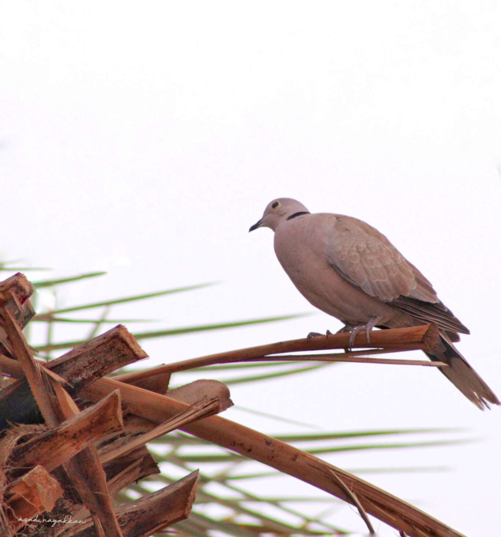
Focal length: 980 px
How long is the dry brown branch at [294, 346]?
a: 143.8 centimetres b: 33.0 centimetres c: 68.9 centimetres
b: 33.0 centimetres

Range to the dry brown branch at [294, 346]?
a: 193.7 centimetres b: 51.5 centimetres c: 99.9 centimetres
c: 99.9 centimetres

